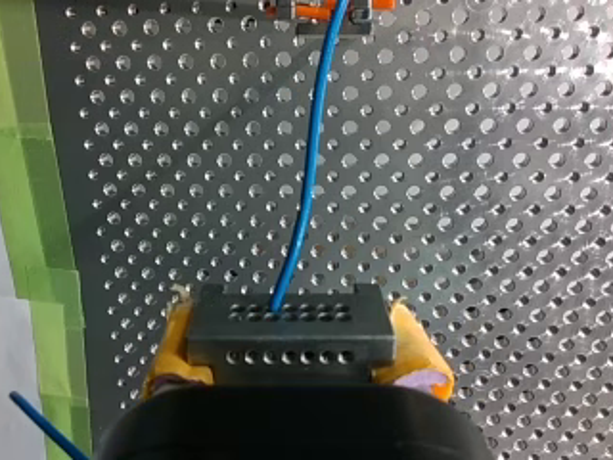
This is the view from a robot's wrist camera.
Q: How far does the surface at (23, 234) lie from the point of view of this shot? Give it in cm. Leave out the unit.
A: 40
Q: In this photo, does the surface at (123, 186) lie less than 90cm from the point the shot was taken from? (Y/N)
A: Y.
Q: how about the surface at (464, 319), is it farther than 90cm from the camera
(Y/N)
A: N.
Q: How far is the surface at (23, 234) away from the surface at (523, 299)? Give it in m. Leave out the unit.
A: 0.34
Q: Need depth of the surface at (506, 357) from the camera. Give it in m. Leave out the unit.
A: 0.39
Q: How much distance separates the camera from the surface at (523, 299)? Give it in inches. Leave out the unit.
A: 15
